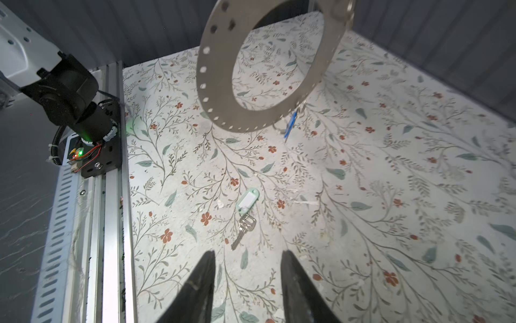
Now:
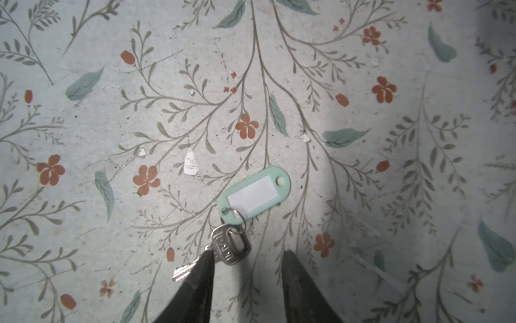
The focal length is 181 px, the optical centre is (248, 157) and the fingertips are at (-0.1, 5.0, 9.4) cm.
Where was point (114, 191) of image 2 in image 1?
[195, 229]
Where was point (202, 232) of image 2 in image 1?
[235, 225]
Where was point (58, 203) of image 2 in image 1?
[173, 247]
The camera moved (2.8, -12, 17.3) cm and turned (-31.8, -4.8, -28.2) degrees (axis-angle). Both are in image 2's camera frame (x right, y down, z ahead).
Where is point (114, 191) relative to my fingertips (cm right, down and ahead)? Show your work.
Match in image 1: (195, 229)
Lens distortion: small
Corrected for the turn = (195, 229) rotated by (31.8, 4.8, 28.2) degrees = (210, 100)
Shift in x = 210 - 114 = 96 px
Pixels from centre = 210 - 248 = -38 px
Depth = (focal length * move right - pixels from centre * move ahead) / shift = (181 * 2.8 - (-38) * 17.3) / 96 = (506.8 - (-657.4)) / 96 = 1164.2 / 96 = 12.1 cm
Right of the camera: about -8.9 cm
Down from the camera: about 2.1 cm
From the fingertips = (right, down, depth) - fingertips = (-8.9, 2.1, 12.1) - (-0.1, 5.0, 9.4) = (-8.8, -2.9, 2.7) cm
Between the fingers? no
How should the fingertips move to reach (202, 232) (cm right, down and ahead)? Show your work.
Match in image 1: (235, 225)
Lens distortion: small
Corrected for the turn = (235, 225) rotated by (31.8, 4.8, 28.2) degrees = (245, 115)
Shift in y = 115 - 232 = -117 px
Pixels from centre = 115 - 157 = -42 px
Depth = (focal length * move down - pixels from centre * move ahead) / shift = (181 * (-12) - (-42) * 17.3) / (-117) = (-2172 - (-726.6)) / (-117) = -1445.4 / (-117) = 12.4 cm
Right of the camera: about -3.2 cm
Down from the camera: about 4.8 cm
From the fingertips = (right, down, depth) - fingertips = (-3.2, 4.8, 12.4) - (-0.1, 5.0, 9.4) = (-3.1, -0.2, 3.0) cm
Between the fingers? no
